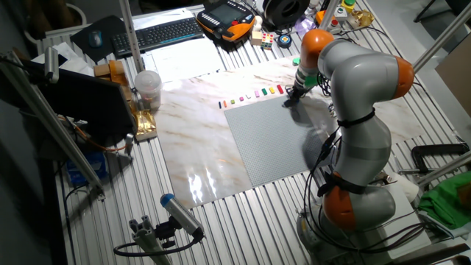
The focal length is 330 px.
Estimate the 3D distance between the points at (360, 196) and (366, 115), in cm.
23.3
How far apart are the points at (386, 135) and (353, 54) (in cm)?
26.7
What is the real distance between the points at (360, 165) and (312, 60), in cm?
48.4
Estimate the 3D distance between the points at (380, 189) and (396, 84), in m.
0.33
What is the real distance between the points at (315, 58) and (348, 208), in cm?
56.4
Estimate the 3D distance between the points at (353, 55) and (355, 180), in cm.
37.2
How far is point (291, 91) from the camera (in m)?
1.52
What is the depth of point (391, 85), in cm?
86.2
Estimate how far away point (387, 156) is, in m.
0.94
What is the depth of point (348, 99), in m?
0.88
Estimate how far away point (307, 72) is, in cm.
133.6
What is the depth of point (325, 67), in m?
1.07
